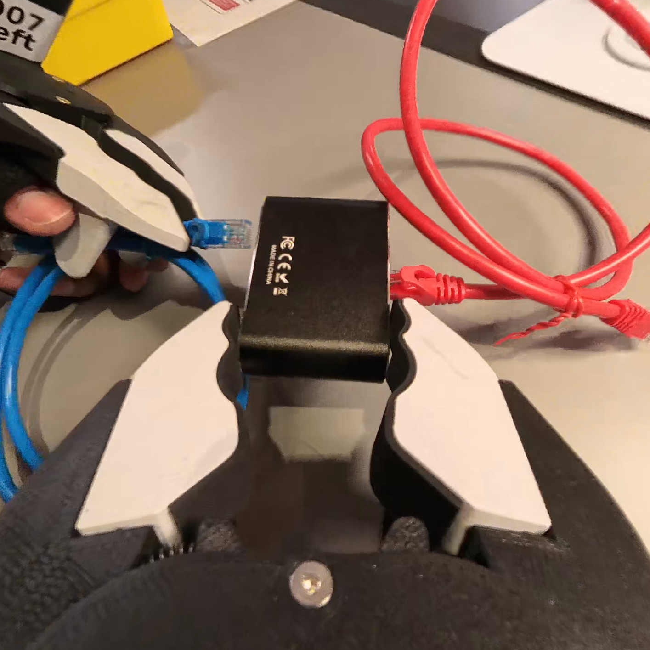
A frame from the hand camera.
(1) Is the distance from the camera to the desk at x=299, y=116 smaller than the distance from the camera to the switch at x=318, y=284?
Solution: no
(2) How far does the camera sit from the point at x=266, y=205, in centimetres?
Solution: Looking through the camera, the point at x=266, y=205 is about 15.0 centimetres away.
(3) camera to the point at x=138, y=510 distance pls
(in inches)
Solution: The point at x=138, y=510 appears at a camera distance of 2.4 inches.
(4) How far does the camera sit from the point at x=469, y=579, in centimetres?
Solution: From the viewpoint of this photo, the point at x=469, y=579 is 5.0 centimetres away.
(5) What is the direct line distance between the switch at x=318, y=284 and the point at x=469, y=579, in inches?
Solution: A straight line from the switch at x=318, y=284 to the point at x=469, y=579 would be 3.9 inches long.
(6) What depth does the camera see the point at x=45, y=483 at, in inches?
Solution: Seen from the camera, the point at x=45, y=483 lies at a depth of 2.6 inches.
